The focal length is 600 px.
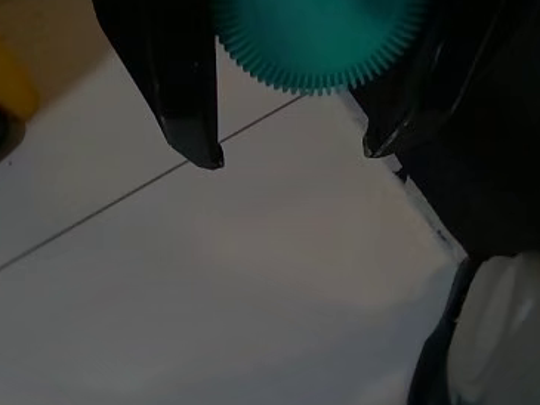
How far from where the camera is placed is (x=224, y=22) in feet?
0.264

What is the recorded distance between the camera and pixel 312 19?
0.080 meters

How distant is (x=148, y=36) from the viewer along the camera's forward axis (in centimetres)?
7.6

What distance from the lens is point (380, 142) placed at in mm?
103

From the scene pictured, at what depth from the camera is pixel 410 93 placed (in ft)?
0.288

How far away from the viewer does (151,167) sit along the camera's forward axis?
64.1 cm

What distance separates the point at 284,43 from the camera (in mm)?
82

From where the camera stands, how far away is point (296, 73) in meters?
0.085

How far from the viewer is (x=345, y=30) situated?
3.16 inches
